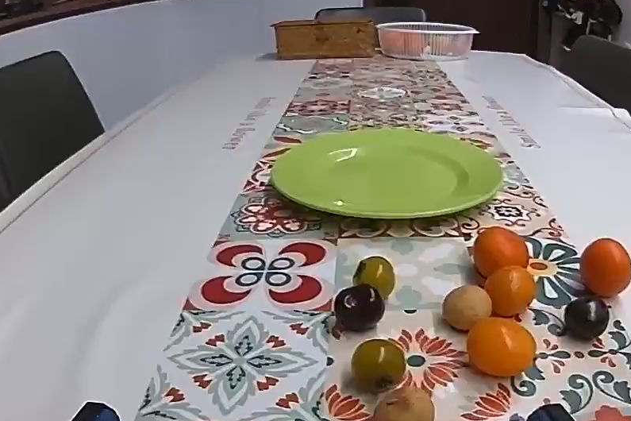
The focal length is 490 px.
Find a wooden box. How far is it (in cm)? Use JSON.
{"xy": [299, 38], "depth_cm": 114.3}
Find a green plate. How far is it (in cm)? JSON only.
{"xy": [388, 171], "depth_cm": 47.8}
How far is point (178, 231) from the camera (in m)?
0.410
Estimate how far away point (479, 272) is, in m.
0.314
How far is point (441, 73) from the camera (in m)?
0.955
